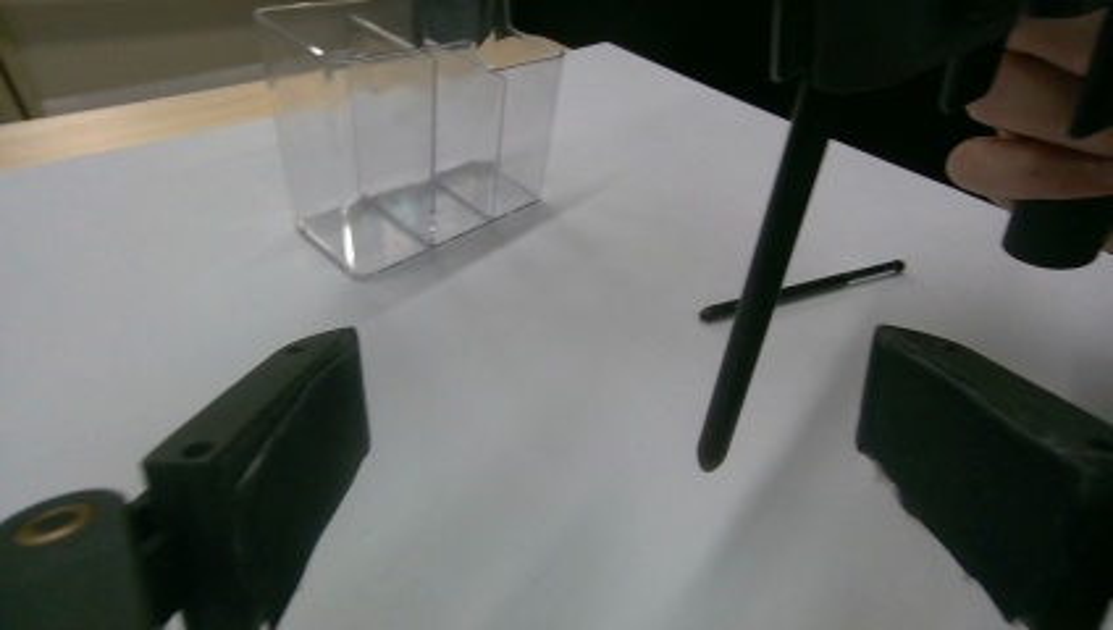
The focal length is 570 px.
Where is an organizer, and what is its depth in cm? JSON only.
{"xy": [416, 87], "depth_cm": 22.5}
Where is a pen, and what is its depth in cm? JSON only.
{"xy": [720, 311], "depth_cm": 27.9}
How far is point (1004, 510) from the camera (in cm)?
6.8
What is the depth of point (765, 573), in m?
0.189
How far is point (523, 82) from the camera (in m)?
0.269
